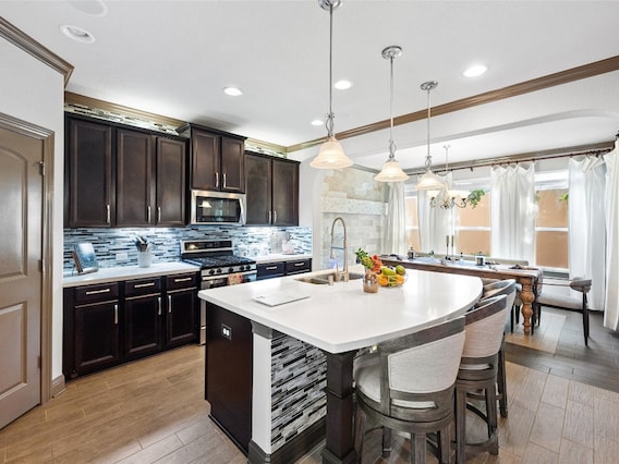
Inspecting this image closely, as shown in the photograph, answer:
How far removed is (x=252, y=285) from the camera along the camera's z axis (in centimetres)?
229

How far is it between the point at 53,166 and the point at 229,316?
6.32 ft

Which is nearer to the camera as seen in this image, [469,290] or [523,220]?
[469,290]

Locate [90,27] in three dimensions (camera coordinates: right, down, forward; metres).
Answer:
(-1.47, -1.37, 1.98)

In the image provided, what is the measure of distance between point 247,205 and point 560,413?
3878 mm

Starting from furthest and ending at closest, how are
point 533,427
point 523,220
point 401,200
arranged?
point 401,200 → point 523,220 → point 533,427

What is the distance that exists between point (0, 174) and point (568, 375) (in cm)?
488

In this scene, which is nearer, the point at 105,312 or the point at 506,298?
the point at 506,298

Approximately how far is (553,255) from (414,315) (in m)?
5.38

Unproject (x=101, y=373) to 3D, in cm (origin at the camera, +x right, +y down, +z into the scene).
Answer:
(-194, 132, 275)

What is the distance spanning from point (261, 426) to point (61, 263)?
2.15 m

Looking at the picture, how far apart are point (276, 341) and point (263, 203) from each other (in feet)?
10.2

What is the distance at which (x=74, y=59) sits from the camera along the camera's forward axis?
234 centimetres

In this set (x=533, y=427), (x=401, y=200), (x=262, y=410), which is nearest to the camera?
(x=262, y=410)

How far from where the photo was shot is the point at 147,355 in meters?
3.06

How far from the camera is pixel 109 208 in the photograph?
9.85 ft

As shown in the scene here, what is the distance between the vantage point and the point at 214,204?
153 inches

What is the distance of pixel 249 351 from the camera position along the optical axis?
1.76 meters

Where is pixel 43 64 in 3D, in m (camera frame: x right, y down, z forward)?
(-2.06, -1.29, 2.27)

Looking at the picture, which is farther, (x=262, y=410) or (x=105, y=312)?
(x=105, y=312)

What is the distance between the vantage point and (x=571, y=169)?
499cm

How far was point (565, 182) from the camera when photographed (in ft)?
17.3

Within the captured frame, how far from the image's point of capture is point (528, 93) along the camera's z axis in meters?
2.81
